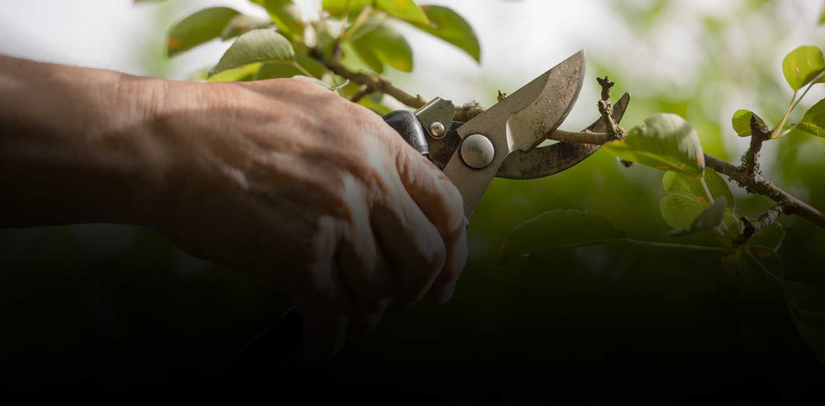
est. length of the pruning shears	7.6 in.
width of the curved metal blade located at 516,124	1.0 in.
the pruning shears z distance from camera	14.0 in.
the green leaf located at 558,233 real-world length	1.9 in.
